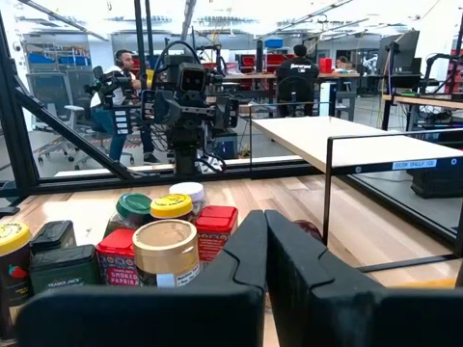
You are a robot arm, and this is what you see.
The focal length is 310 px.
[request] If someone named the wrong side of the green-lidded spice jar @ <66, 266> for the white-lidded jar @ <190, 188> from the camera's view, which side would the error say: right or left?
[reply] left
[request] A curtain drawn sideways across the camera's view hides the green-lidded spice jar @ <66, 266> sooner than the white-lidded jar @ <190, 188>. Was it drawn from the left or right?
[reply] left
